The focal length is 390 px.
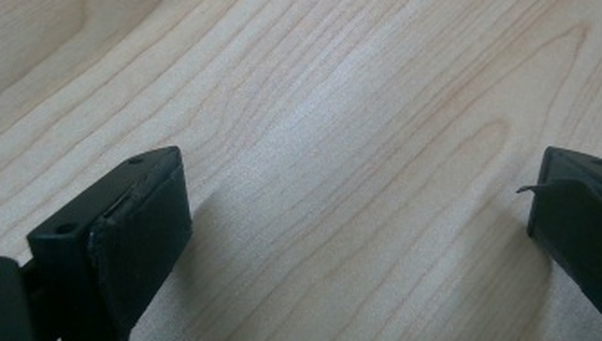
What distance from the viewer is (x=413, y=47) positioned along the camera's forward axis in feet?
0.39

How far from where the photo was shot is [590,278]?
2.54 inches

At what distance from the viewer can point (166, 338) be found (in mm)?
91

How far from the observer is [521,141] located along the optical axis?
0.10 meters

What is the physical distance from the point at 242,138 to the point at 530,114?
0.08 meters

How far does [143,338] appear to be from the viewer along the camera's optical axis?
0.09 m

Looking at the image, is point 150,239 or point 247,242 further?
point 247,242

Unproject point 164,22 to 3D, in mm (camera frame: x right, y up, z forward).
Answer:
(-44, 48, 130)

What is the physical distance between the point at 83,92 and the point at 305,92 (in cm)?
6.6

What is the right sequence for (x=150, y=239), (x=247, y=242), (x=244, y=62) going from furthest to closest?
1. (x=244, y=62)
2. (x=247, y=242)
3. (x=150, y=239)

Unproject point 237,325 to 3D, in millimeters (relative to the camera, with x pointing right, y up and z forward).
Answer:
(-15, -36, 91)

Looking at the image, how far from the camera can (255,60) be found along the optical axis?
0.398 ft

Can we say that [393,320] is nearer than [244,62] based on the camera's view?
Yes

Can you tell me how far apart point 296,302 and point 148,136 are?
62 millimetres

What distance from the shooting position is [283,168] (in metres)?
0.11

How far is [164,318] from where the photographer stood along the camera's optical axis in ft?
0.30

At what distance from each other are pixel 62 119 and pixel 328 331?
9.5 cm

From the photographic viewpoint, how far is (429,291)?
0.09 metres

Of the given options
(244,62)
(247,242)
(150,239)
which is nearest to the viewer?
(150,239)

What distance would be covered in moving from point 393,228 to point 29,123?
106mm

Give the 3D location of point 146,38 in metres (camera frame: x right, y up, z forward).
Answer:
(-0.048, 0.042, 0.127)

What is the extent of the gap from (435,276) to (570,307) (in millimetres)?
32
